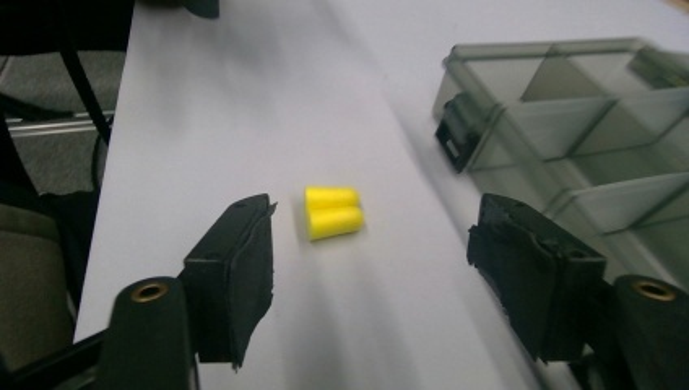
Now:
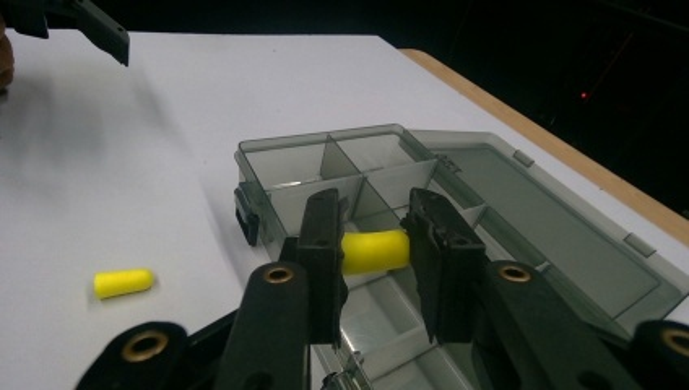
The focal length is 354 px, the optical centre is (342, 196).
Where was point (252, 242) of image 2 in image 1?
[460, 168]
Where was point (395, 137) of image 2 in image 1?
[628, 56]
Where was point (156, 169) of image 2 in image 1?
[337, 80]
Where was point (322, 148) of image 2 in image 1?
[538, 64]
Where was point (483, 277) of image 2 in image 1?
on the gripper
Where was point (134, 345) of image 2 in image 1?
on the gripper
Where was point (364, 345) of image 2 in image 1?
hidden
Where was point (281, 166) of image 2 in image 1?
[487, 83]
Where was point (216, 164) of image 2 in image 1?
[398, 80]
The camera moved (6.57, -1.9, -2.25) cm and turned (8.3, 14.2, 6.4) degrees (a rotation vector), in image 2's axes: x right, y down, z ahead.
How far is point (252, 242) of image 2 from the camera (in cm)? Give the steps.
Same point in image 1: (460, 168)
Lens distortion: small
Without the rotation = (460, 168) rotated by (-8.3, -14.2, -6.4) degrees = (367, 212)
Shift in x = 367 - 252 = 115 px
Pixels from centre = 367 - 342 = 25 px
Depth = (focal length × move right - pixels from centre × move ahead) / shift = (354 × 6.57 - 25 × (-2.25)) / 115 = (2325.78 - (-56.25)) / 115 = 2382.03 / 115 = 20.7 cm
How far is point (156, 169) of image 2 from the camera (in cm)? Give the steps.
Same point in image 1: (337, 80)
Lens distortion: small
Without the rotation = (337, 80) rotated by (-8.3, -14.2, -6.4) degrees = (239, 138)
Shift in x = 239 - 156 = 83 px
Pixels from centre = 239 - 342 = -103 px
Depth = (focal length × move right - pixels from centre × move ahead) / shift = (354 × 6.57 - (-103) × (-2.25)) / 83 = (2325.78 - 231.75) / 83 = 2094.03 / 83 = 25.2 cm
